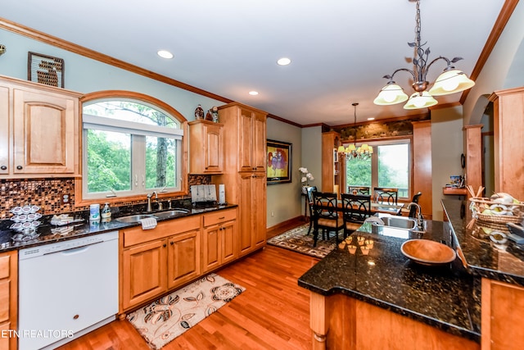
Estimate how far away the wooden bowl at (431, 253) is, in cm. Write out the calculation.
Opposite edges: (401, 252), (455, 252)
Real size ≈ 34.6 cm
Apparent size = 455 − 401 = 54 px
Focal length ≈ 210 px
Depth = focal length × real size / apparent size = 210 × 34.6 / 54 = 134.6 cm
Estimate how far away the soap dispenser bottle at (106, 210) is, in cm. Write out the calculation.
Opposite edges: (106, 202), (106, 221)
Real size ≈ 20.4 cm
Apparent size = 221 − 202 = 19 px
Depth = focal length × real size / apparent size = 210 × 20.4 / 19 = 225.5 cm
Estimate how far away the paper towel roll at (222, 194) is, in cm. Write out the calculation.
Opposite edges: (221, 183), (222, 204)
Real size ≈ 33.1 cm
Apparent size = √((222 − 221)² + (204 − 183)²) = 21 px
Depth = focal length × real size / apparent size = 210 × 33.1 / 21 = 331.0 cm
